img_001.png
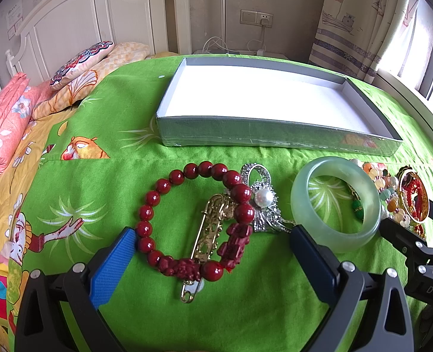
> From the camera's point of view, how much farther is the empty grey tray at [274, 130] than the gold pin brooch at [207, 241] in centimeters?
3.9
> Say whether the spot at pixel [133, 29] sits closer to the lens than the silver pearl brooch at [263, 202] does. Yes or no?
no
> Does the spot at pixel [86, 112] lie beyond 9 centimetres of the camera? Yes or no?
yes
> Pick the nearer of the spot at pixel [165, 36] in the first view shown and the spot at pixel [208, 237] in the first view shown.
spot at pixel [208, 237] in the first view shown
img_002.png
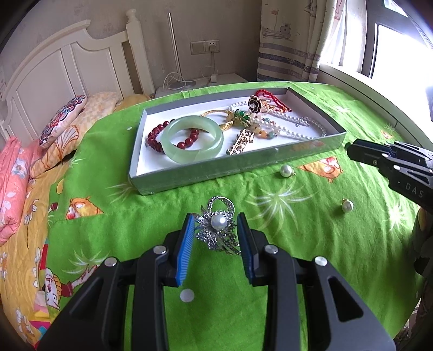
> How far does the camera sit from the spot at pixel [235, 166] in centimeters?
17.5
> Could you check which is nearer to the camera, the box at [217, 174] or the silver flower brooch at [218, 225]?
silver flower brooch
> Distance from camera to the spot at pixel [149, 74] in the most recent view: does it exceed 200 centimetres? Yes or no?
no
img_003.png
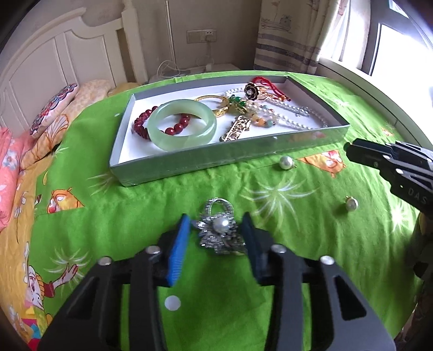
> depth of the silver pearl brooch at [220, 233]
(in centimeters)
11.3
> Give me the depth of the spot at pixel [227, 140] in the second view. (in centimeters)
22.3
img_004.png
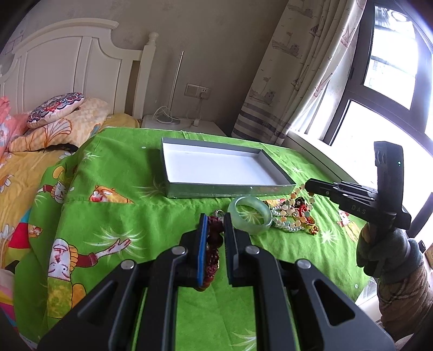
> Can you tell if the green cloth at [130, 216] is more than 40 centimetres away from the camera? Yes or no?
no
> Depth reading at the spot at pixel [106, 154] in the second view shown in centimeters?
23.4
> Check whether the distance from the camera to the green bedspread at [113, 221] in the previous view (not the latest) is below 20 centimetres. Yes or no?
yes
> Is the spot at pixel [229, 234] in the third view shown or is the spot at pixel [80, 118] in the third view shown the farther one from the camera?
spot at pixel [80, 118] in the third view shown
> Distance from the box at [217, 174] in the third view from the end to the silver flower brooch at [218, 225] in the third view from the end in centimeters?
7.6
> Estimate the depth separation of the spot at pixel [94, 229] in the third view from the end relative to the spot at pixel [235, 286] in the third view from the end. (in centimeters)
3.5
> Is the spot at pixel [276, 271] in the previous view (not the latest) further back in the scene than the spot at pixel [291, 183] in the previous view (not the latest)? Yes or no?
no
